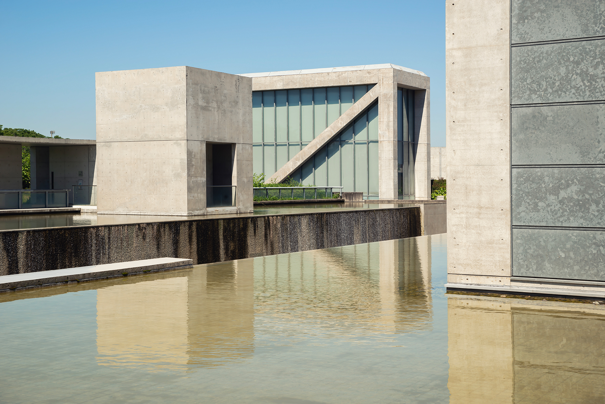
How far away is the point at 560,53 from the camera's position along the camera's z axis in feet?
29.5

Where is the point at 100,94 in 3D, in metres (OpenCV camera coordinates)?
(-7.14, -3.78, 22.84)

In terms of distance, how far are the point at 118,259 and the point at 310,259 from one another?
4.66 m

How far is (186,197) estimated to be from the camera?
2127 cm

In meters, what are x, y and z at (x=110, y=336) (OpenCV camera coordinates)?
(-1.97, 1.38, 6.66)

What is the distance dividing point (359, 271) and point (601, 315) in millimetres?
4389

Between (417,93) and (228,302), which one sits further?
(417,93)

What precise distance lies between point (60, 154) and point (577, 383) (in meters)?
27.1

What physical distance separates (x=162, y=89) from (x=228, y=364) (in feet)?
56.5

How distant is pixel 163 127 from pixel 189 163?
1.52m

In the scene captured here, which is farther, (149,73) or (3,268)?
(149,73)

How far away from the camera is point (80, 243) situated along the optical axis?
46.2 feet

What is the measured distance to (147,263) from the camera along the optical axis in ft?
38.2

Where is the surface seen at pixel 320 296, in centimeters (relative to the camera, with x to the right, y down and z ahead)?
(24, 130, 895)

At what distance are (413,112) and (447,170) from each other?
32134 mm

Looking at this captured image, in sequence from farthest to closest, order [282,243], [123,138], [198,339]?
[123,138] → [282,243] → [198,339]

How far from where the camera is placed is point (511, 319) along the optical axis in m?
7.54

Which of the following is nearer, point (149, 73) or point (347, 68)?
point (149, 73)

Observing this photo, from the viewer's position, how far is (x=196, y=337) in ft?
21.6

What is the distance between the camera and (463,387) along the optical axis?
5.06 metres

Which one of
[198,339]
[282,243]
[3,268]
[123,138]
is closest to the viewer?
[198,339]

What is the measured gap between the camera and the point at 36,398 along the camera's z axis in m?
4.73

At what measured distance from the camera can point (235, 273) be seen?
436 inches
